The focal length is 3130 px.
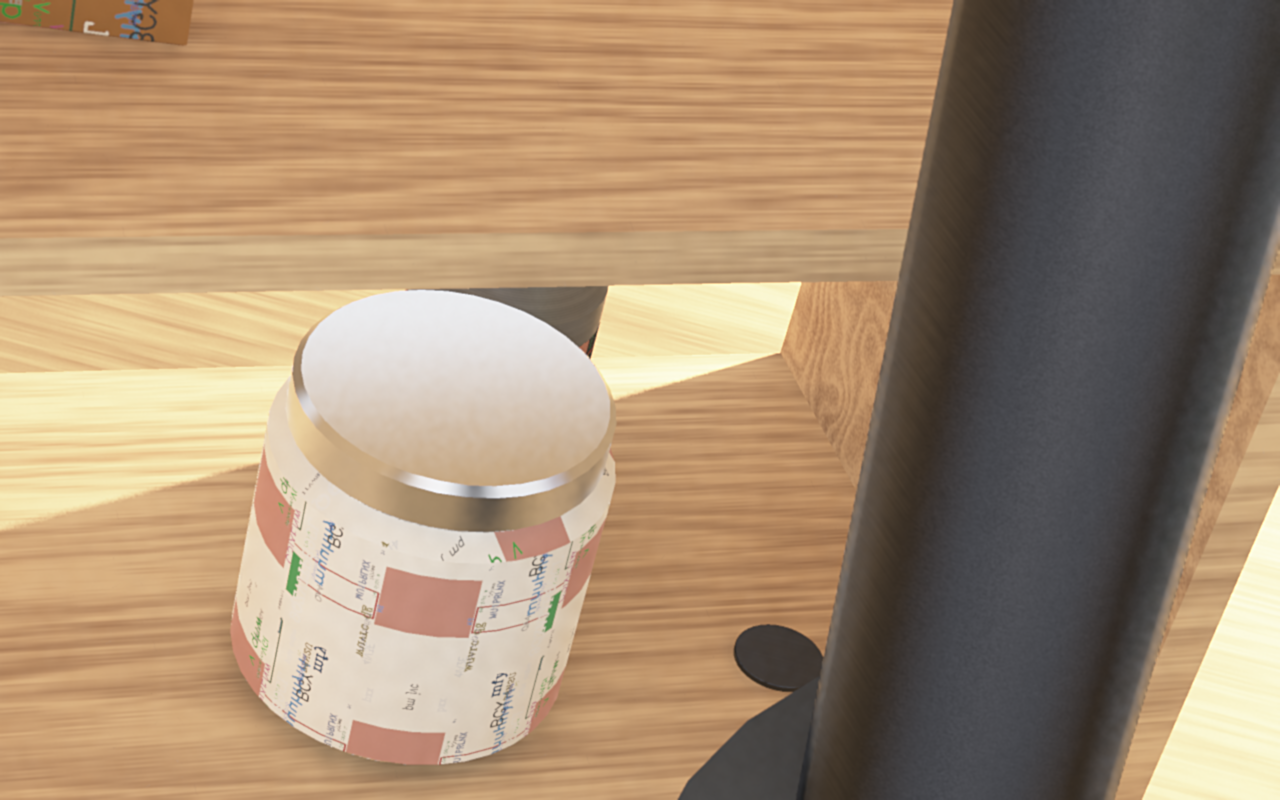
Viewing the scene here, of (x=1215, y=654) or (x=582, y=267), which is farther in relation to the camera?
(x=1215, y=654)

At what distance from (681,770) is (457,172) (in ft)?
0.79

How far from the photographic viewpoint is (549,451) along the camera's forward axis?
2.527ft

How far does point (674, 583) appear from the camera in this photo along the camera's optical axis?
0.89m

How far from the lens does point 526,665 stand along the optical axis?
796mm

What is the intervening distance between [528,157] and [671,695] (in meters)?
0.24

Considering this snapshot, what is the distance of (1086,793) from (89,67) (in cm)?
25.1

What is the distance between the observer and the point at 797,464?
947mm

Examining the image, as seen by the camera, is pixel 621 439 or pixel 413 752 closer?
pixel 413 752

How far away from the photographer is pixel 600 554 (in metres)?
0.89

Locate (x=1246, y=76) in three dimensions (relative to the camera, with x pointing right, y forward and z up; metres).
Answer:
(0.091, 0.471, 0.049)

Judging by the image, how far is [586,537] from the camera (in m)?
0.78

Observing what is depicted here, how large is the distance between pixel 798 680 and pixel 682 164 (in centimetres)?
24.0

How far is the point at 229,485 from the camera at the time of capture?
88.2cm

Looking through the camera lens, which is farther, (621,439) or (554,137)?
(621,439)

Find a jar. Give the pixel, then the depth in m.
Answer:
(424, 527), 0.760 m

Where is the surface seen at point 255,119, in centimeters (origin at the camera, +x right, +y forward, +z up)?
(-7.9, 64.4, 5.8)

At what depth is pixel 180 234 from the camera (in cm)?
60.7
